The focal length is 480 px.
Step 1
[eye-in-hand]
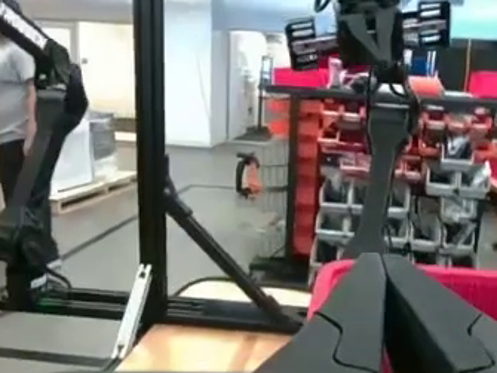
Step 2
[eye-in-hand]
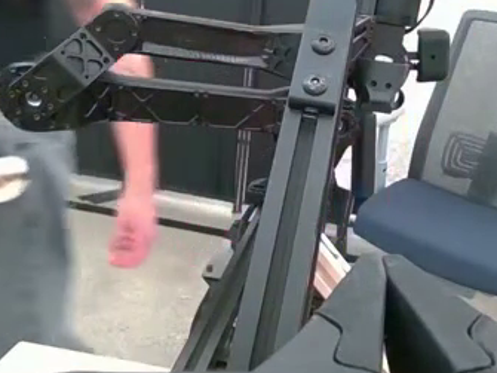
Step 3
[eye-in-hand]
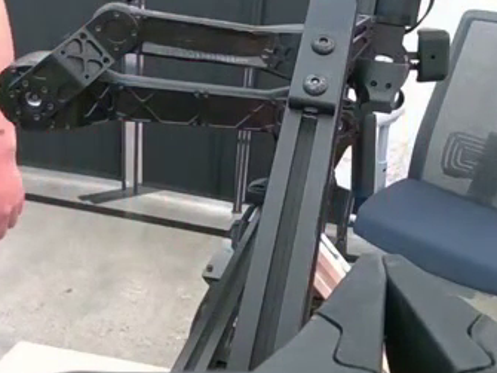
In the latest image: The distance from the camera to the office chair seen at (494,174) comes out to 1.32 meters.
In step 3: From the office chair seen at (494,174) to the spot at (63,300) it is 1.52 meters.
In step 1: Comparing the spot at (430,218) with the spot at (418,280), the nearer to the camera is the spot at (418,280).
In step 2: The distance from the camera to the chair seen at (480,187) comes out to 1.36 meters.
